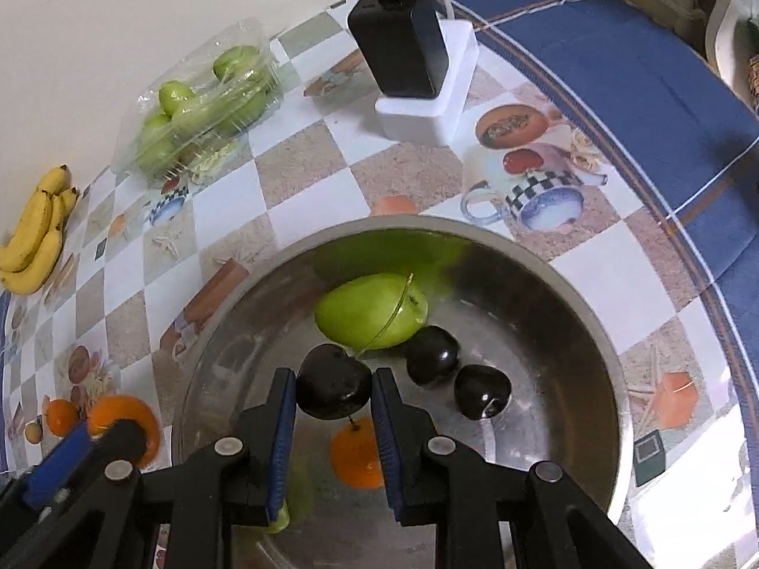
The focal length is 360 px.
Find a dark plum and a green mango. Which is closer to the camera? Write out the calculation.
Dark plum: pixel (332, 388), depth ≈ 11.7 cm
Green mango: pixel (370, 313), depth ≈ 16.3 cm
Compare the depths: 11.7 < 16.3
Closer: dark plum
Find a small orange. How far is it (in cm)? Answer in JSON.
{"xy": [358, 456], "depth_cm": 14.4}
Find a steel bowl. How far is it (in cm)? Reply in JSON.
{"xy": [546, 323], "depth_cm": 14.1}
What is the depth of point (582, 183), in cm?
16.6
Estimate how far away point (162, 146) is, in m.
0.286
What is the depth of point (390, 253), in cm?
18.2
